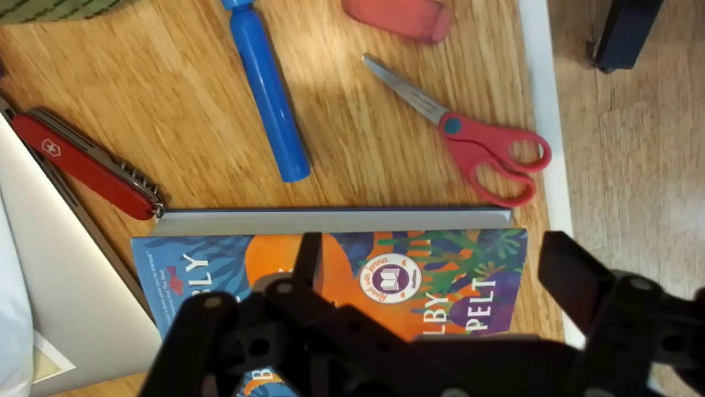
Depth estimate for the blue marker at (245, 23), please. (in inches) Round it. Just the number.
8

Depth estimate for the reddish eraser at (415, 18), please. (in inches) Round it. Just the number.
8

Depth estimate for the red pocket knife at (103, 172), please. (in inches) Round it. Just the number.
9

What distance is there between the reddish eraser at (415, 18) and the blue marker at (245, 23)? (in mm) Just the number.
86

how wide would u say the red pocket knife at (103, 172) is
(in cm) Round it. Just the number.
2

